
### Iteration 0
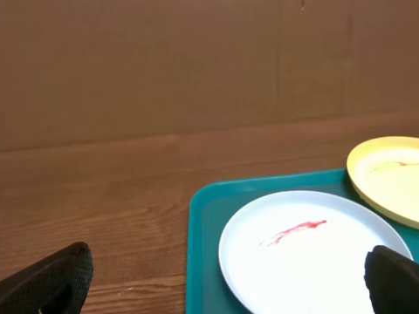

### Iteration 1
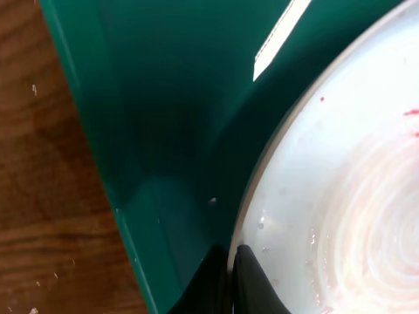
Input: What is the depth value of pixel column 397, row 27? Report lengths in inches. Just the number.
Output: 3.5
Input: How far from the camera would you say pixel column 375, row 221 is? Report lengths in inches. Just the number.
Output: 4.2
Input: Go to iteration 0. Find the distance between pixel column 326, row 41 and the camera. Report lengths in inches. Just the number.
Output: 21.7
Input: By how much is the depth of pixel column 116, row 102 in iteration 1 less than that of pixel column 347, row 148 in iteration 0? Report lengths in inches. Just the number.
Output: 14.6
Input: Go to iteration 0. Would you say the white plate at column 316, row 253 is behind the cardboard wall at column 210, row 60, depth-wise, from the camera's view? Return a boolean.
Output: False
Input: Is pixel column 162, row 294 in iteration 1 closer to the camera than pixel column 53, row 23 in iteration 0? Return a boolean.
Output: True
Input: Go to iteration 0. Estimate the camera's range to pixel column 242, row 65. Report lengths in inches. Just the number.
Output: 22.3
